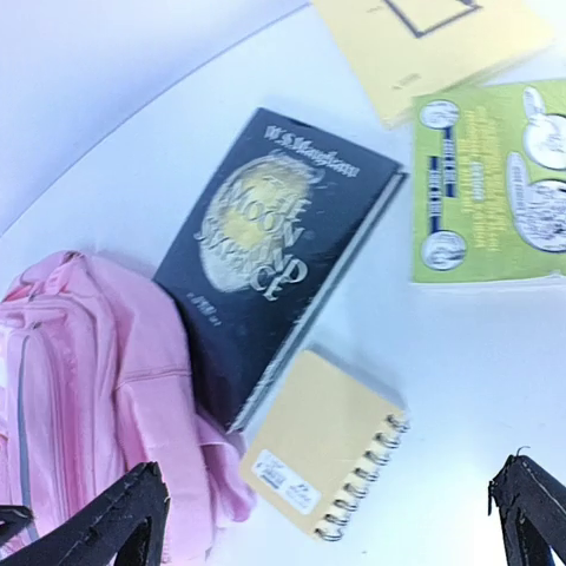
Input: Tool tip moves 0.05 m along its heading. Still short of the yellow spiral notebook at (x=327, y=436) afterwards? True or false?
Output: True
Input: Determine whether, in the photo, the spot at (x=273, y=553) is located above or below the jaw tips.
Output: Below
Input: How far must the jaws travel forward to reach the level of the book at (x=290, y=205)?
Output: 0.216 m
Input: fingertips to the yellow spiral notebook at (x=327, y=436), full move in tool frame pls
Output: Left: 0.002 m, down: 0.100 m, forward: 0.109 m
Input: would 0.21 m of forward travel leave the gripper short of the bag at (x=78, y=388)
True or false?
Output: False
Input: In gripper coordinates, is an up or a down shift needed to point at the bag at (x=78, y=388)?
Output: Down
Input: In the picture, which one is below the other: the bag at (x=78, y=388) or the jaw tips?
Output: The jaw tips
